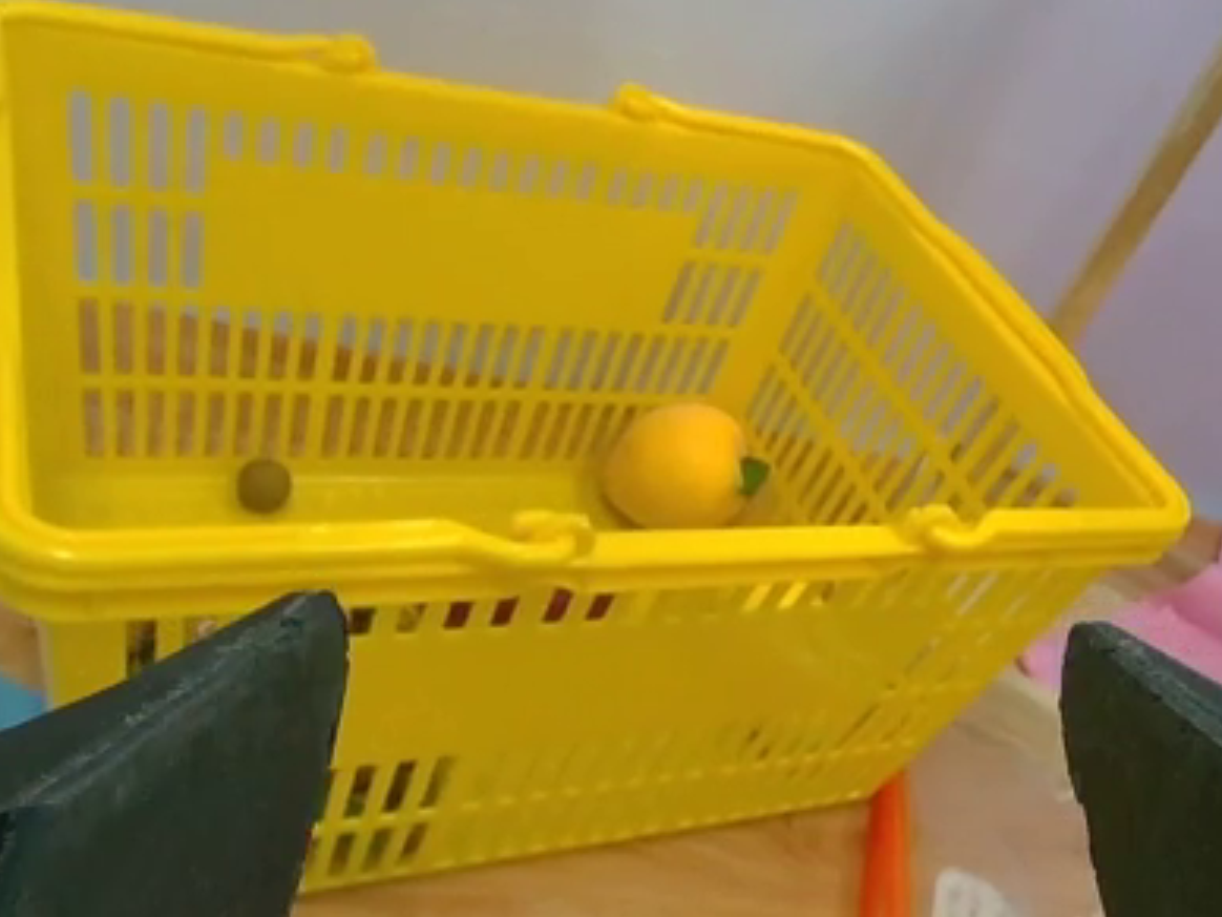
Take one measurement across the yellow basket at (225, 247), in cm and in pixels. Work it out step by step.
Physical size ≈ 35.8 cm
Opposite edges: (496, 859), (589, 108)
Size in the image = sqrt((589 - 496)^2 + (859 - 108)^2) = 757 px
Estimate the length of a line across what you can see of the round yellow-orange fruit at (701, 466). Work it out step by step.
Physical size ≈ 9.2 cm
Opposite edges: (606, 466), (763, 466)
Size in the image = 763 - 606 = 157 px
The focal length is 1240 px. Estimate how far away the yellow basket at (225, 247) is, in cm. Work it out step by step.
Distance from the camera = focal length * physical size / size in the image = 1240 * 35.8 / 757 = 58.6 cm
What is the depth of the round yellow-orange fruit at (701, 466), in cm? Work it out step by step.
Distance from the camera = focal length * physical size / size in the image = 1240 * 9.2 / 157 = 72.7 cm
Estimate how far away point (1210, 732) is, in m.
0.10
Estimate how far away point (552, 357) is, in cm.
70.1
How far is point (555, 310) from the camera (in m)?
0.68
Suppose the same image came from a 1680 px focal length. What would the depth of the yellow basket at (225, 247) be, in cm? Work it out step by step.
Distance from the camera = focal length * physical size / size in the image = 1680 * 35.8 / 757 = 79.5 cm
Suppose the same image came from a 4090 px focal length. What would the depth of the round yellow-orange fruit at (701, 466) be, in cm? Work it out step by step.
Distance from the camera = focal length * physical size / size in the image = 4090 * 9.2 / 157 = 239.7 cm
